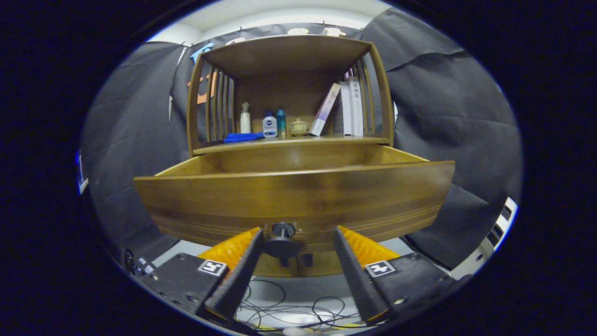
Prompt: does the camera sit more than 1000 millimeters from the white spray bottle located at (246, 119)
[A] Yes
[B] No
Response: [B] No

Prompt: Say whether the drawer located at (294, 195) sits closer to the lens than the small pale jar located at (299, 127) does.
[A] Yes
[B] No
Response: [A] Yes

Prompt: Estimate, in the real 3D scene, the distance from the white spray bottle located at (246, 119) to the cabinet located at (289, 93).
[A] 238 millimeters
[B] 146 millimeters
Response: [A] 238 millimeters

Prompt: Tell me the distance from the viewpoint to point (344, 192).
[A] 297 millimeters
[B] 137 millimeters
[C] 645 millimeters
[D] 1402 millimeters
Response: [B] 137 millimeters

